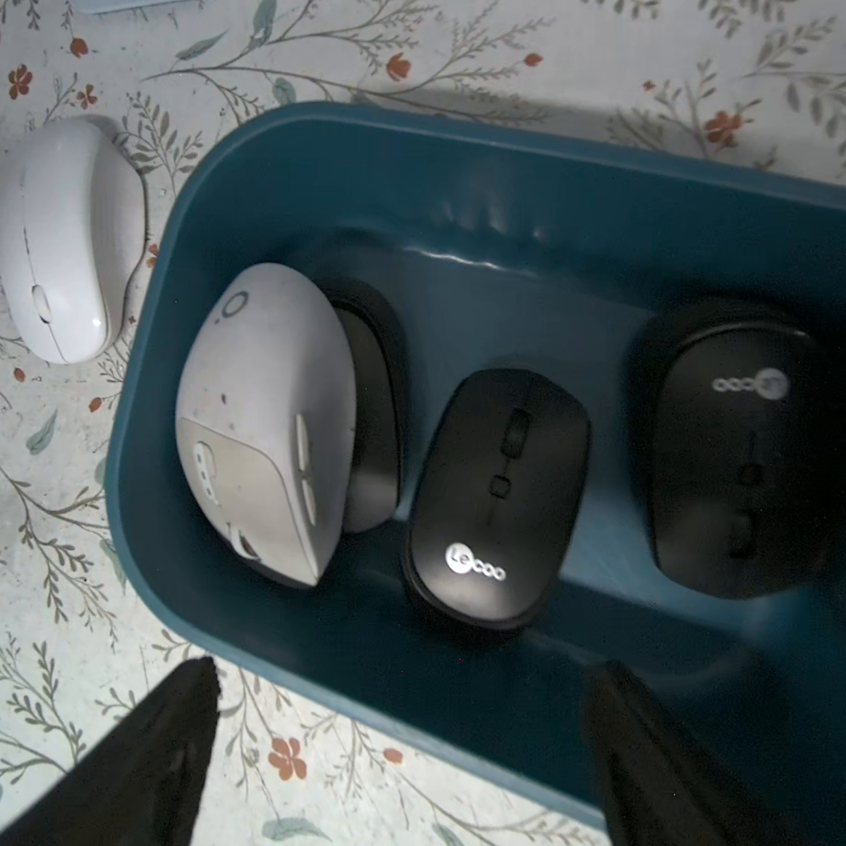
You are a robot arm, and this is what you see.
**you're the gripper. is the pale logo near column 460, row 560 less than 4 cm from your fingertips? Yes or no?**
No

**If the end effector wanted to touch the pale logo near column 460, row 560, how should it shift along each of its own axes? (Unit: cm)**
The fingertips will meet the pale logo near column 460, row 560 after a gripper-frame move of 1.8 cm to the right, 2.8 cm down and 6.4 cm forward.

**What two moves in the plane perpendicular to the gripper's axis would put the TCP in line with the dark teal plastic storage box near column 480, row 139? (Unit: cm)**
Aligning the claw with the dark teal plastic storage box near column 480, row 139 in the gripper's own frame takes 2.0 cm to the right and 9.3 cm up.

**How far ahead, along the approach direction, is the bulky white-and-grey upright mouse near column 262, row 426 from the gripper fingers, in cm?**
5.9 cm or so.

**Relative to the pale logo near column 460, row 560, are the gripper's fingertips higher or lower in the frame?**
The gripper's fingertips are lower in the frame.

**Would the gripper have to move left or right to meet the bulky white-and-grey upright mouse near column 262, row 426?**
From what I can see, left.

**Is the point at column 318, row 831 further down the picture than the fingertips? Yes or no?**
Yes.

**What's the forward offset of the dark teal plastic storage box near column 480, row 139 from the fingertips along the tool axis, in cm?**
That'd be 9.0 cm.

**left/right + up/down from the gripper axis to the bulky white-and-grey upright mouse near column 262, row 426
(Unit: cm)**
In the gripper's frame, pointing the fingers straight at the bulky white-and-grey upright mouse near column 262, row 426 calls for a shift of 4.3 cm to the left and 2.3 cm up.

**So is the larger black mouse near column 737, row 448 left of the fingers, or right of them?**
Right, I think.

